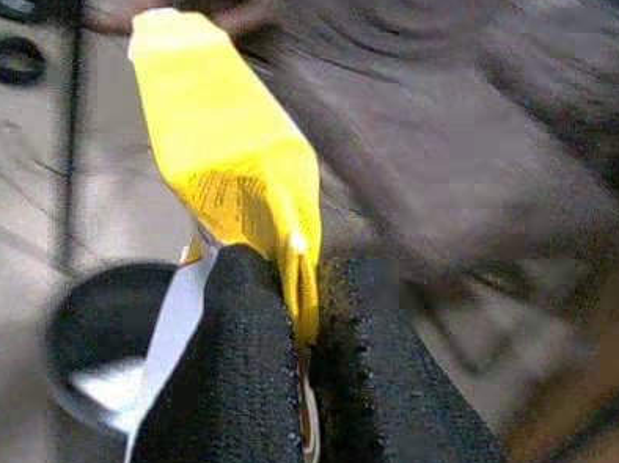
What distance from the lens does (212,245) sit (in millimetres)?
121

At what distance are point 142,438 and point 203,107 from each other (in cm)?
8.1

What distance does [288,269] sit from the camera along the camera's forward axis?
0.086 metres

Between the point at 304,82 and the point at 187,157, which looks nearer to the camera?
the point at 187,157

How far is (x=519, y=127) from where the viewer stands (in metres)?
0.957

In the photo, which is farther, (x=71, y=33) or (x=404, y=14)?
(x=404, y=14)

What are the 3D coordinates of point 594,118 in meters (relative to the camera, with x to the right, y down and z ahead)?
(0.464, -0.186, 1.085)

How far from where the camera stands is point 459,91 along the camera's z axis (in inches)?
38.75

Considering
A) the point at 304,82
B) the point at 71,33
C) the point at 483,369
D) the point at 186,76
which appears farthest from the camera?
the point at 483,369

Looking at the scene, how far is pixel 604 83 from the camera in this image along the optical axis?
1.164m

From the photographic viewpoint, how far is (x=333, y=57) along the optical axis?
0.942 metres

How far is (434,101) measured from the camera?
0.940 metres

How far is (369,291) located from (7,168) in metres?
1.200

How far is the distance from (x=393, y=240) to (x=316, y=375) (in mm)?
658

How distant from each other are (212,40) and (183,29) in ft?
0.040

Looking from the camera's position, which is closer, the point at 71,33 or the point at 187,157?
the point at 187,157

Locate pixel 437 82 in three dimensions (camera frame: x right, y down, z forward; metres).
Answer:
(0.192, -0.227, 0.985)

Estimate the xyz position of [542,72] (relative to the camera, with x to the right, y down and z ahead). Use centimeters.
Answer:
(39.8, -27.3, 112.9)

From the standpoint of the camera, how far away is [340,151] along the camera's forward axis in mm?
817

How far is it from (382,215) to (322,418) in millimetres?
679

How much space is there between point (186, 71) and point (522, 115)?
922mm

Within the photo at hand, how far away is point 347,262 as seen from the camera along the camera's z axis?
3.37 inches

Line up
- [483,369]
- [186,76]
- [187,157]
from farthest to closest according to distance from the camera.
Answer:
1. [483,369]
2. [186,76]
3. [187,157]
